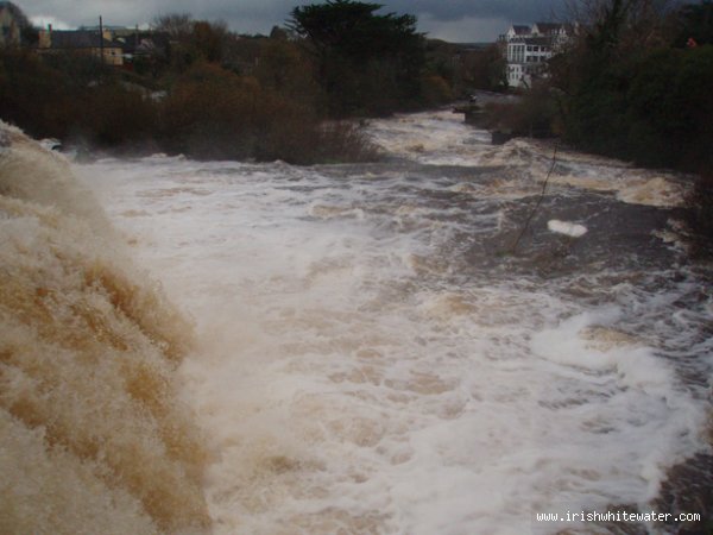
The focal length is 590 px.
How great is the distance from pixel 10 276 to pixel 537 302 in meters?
4.80

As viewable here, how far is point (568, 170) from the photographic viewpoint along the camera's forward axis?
13.3m

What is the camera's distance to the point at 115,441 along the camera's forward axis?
3039mm

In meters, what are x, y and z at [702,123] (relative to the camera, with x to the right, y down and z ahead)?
(7.25, -3.02, 12.26)

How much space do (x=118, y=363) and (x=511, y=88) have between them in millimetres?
43856

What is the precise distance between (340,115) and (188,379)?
73.6 feet

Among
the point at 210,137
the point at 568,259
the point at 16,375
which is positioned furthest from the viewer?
the point at 210,137

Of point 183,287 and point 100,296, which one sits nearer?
point 100,296

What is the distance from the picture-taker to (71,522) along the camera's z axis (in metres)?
2.33

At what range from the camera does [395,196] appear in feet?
36.3

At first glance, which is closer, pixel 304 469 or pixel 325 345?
pixel 304 469

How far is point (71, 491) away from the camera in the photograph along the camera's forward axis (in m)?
2.49

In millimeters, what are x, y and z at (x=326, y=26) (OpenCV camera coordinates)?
(-1374, -10915, 26562)

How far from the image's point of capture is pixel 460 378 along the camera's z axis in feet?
15.5

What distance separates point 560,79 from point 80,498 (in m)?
18.7

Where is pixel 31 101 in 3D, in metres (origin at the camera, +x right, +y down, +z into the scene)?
(-8.80, -4.49, 15.86)

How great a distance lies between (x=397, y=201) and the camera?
1064cm

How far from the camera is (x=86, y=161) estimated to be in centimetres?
1462

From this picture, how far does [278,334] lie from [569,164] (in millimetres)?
10879

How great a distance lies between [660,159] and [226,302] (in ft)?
37.5

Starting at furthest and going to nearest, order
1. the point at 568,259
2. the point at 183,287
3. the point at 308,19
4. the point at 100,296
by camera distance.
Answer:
the point at 308,19 → the point at 568,259 → the point at 183,287 → the point at 100,296

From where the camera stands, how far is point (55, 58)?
21953 mm

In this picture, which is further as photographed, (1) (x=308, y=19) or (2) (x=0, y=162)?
(1) (x=308, y=19)
